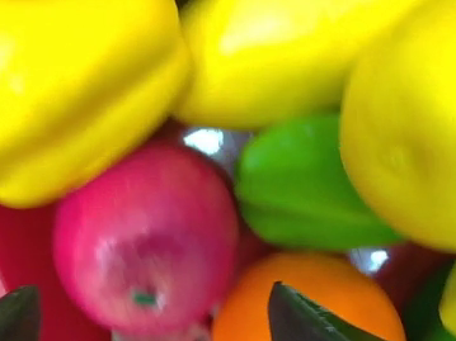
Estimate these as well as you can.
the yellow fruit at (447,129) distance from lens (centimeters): 12.6
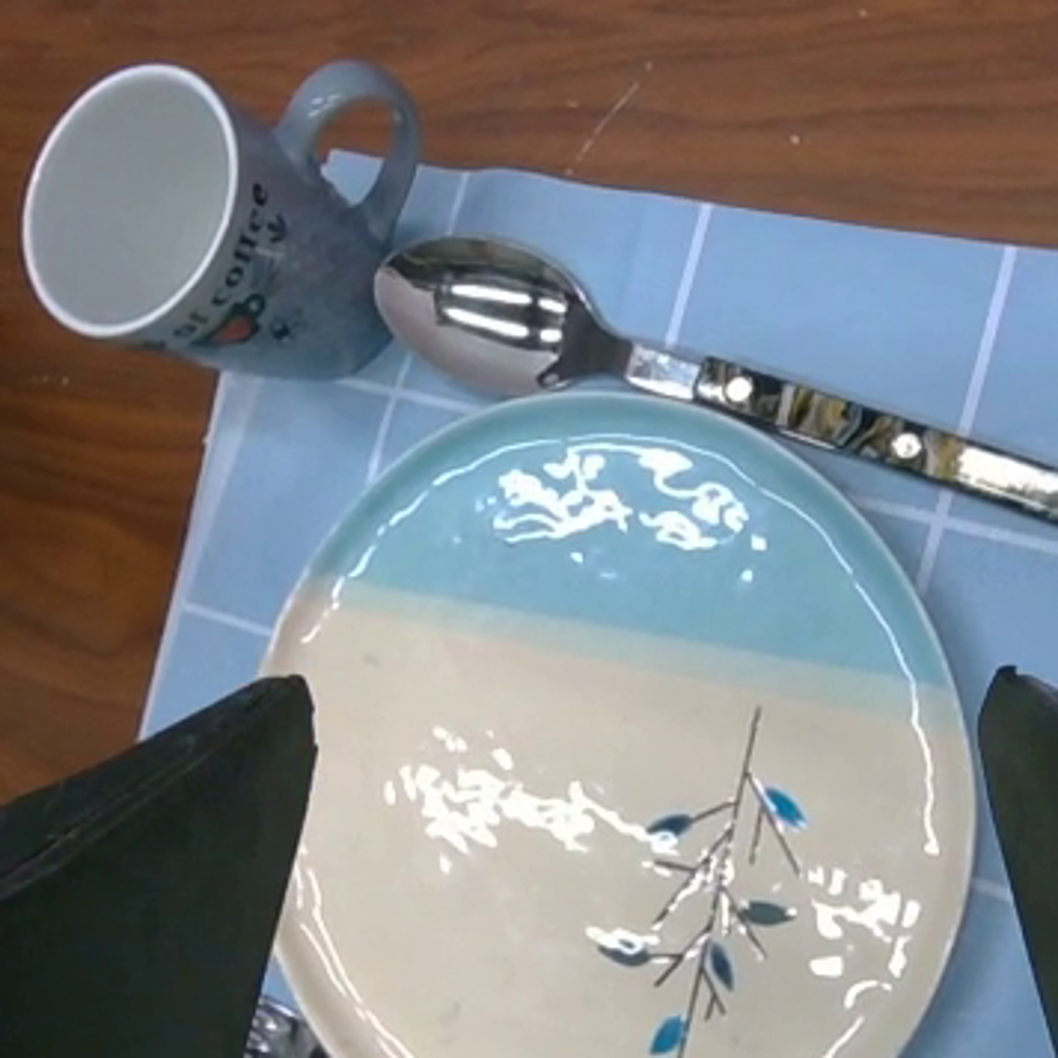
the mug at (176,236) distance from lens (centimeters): 30.7
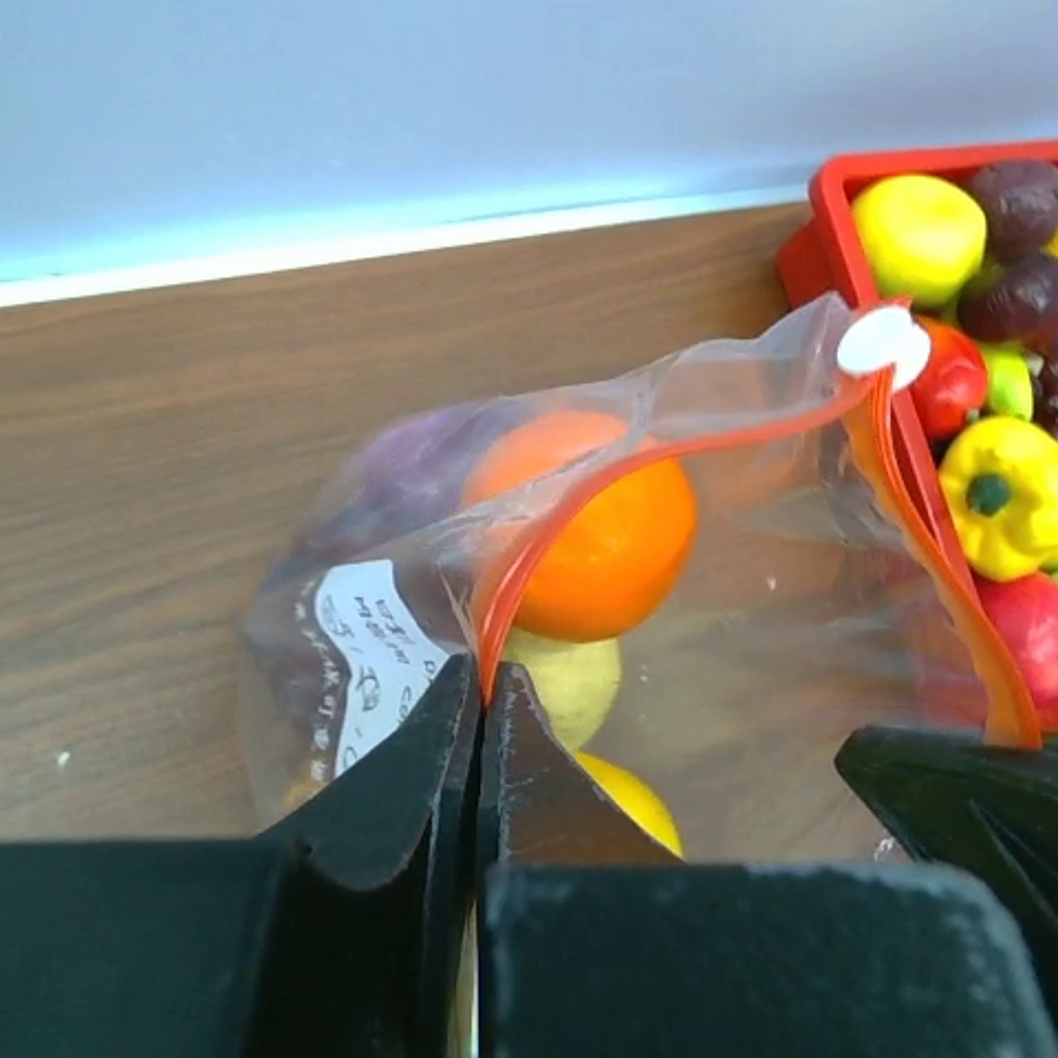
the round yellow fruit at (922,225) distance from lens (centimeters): 43.8
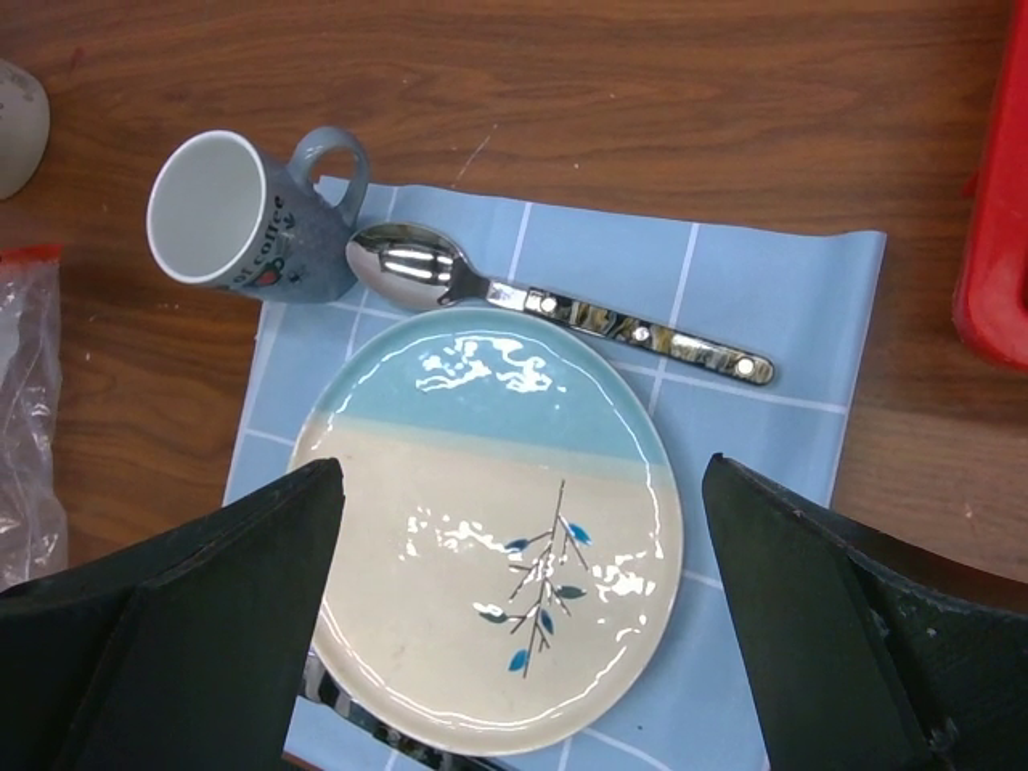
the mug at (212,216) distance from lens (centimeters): 29.9
